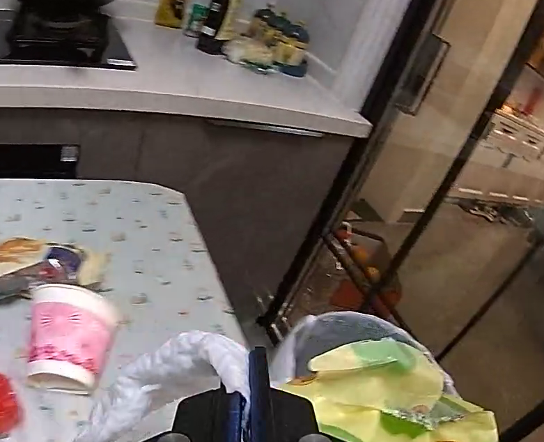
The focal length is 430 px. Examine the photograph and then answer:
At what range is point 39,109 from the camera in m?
0.637

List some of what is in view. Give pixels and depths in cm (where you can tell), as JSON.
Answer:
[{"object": "pink paper cup", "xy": [69, 339], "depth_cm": 30.9}, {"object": "twisted white plastic bag", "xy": [160, 380]}]

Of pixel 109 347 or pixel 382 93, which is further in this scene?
pixel 382 93

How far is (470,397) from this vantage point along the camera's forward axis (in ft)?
2.617

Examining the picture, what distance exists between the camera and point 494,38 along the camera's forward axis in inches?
29.27

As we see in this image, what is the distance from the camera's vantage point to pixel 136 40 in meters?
0.937

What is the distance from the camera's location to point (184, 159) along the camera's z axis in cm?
84.7

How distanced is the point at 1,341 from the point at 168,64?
0.696m

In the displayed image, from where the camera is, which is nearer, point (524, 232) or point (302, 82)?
point (524, 232)

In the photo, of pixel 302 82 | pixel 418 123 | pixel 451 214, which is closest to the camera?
pixel 451 214

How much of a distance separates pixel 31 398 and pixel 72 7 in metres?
0.782

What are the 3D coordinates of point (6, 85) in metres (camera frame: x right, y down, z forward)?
(-0.420, -0.226, 0.569)

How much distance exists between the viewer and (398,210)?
1006 millimetres

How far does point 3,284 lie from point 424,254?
84.2 centimetres

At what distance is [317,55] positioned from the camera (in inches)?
43.75

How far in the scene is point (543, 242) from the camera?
679 millimetres

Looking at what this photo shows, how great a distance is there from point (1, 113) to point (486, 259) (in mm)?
941

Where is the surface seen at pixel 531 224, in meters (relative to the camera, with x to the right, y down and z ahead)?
(0.488, -0.002, 0.702)
